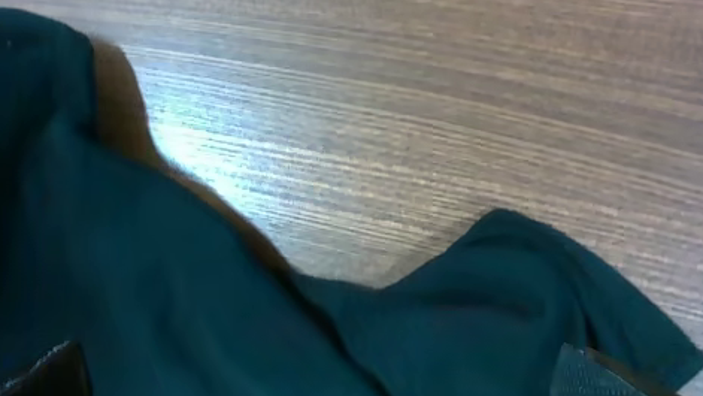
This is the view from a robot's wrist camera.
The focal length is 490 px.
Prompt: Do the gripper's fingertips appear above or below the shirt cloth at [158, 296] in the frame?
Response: below

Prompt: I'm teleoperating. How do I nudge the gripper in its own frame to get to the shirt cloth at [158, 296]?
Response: 88 mm left, 78 mm down and 125 mm forward

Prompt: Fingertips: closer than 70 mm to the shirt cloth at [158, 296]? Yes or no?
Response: no

